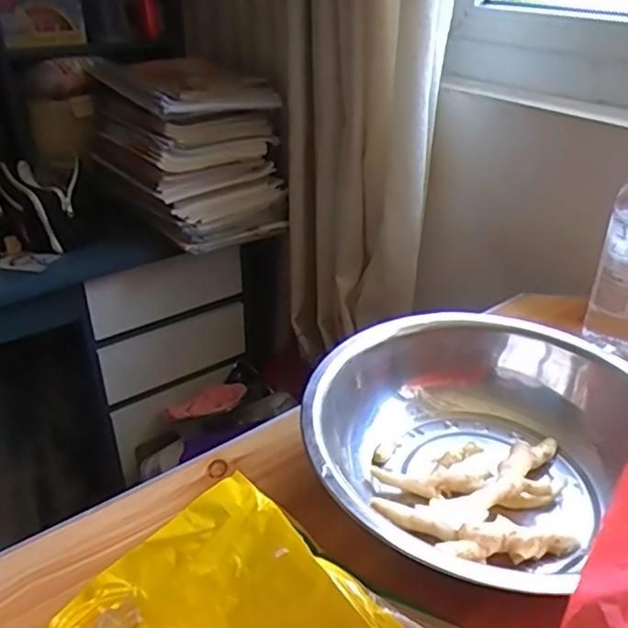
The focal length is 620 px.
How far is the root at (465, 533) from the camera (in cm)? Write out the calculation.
Edges: (375, 509), (578, 539)
Physical size ≈ 15.6 cm
Size in pixels = √((578 - 375)² + (539 - 509)²) = 205 px
Depth = focal length · physical size / size in pixels = 620 · 15.6 / 205 = 47.2 cm
